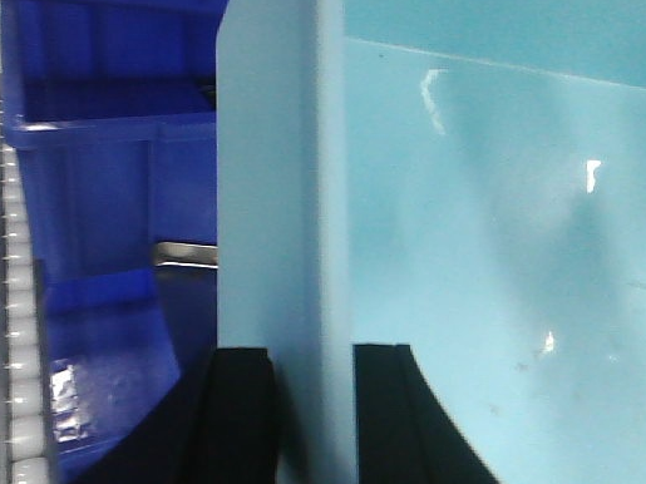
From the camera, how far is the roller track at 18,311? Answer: about 54.7 cm
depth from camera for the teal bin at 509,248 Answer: about 23.3 cm
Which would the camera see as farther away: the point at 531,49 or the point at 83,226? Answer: the point at 83,226
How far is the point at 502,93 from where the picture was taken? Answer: about 24.5 cm
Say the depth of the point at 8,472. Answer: about 45.5 cm
